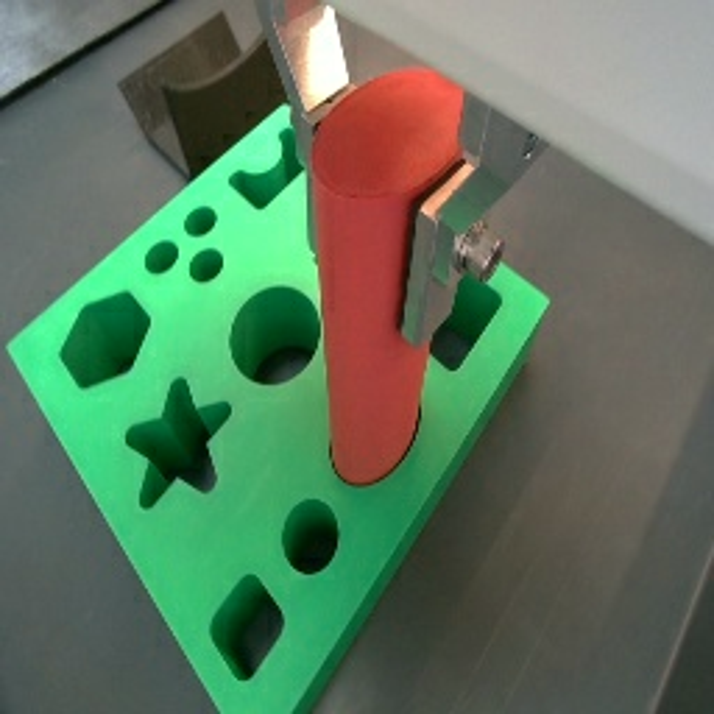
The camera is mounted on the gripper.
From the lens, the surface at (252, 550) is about 20cm away.
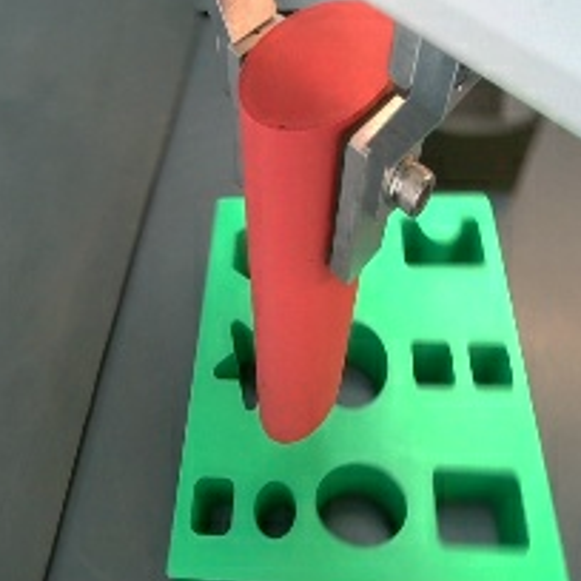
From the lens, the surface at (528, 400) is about 29cm away.
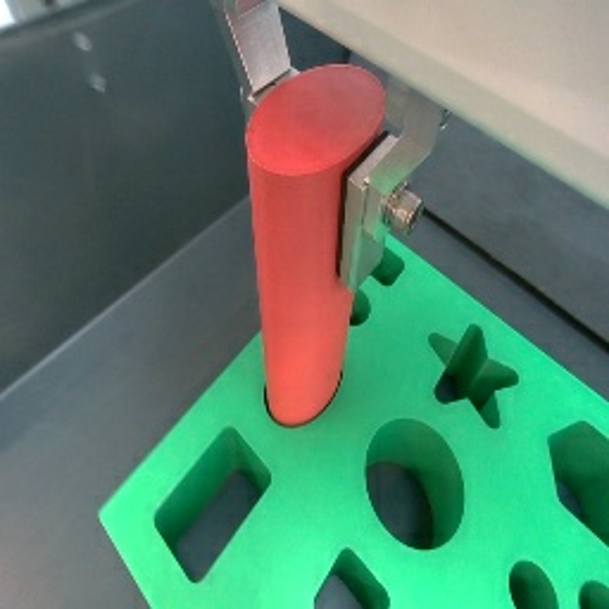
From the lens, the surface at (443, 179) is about 35cm away.
